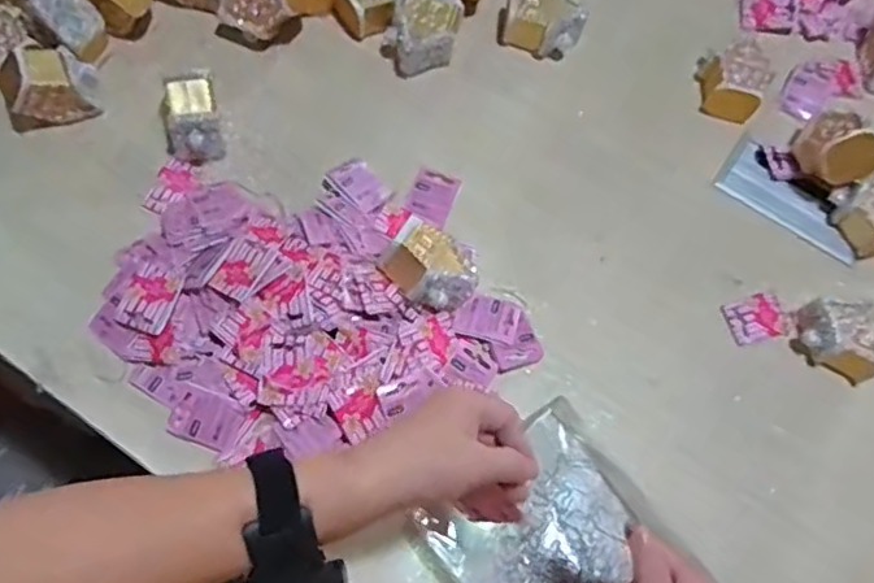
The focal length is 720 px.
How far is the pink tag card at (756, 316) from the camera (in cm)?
70.3
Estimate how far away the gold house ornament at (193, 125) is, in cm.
70.8
